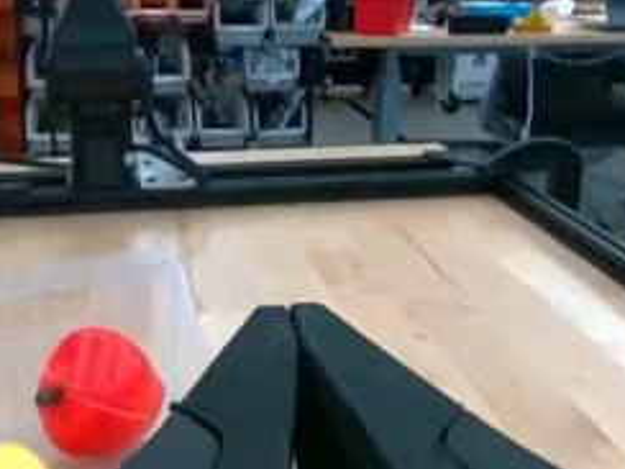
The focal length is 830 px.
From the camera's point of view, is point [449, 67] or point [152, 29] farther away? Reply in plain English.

Between point [152, 29] and point [449, 67], the more distant from the lens is point [449, 67].

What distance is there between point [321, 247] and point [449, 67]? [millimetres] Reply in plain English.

The actual distance between point [321, 247] and point [449, 67] is close to 3249 millimeters.

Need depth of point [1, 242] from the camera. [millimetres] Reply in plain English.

From the viewpoint of this photo, point [1, 242] is 637 millimeters away.

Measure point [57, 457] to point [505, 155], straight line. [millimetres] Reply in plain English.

Point [57, 457] and point [505, 155] are 524 millimeters apart.

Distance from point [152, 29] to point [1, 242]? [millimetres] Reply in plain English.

The straight-line distance between point [1, 242] and point [152, 29] is 1586 millimeters.

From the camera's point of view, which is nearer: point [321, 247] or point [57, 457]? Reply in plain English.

Of point [321, 247] and point [57, 457], the camera is closer to point [57, 457].

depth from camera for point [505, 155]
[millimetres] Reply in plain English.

Point [505, 155] has a depth from the camera of 782 millimeters.

